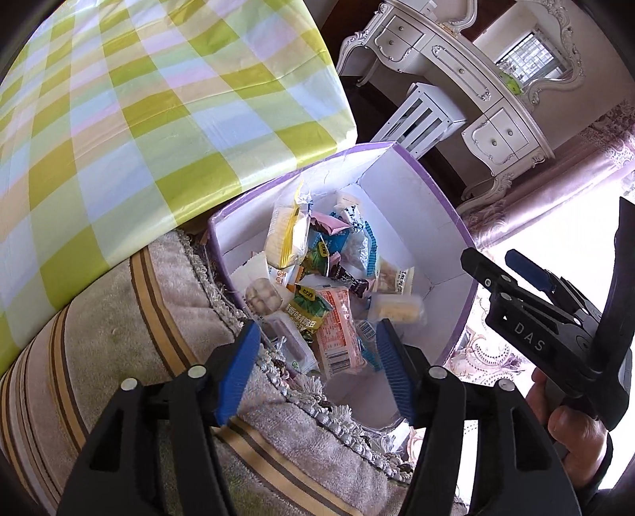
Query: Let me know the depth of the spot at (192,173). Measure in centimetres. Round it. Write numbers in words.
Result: Fifteen centimetres
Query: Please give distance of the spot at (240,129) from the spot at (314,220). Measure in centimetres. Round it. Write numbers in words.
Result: Fifteen centimetres
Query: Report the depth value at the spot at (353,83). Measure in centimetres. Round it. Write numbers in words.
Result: One hundred forty-four centimetres
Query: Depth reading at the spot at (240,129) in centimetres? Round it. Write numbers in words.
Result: Eighteen centimetres
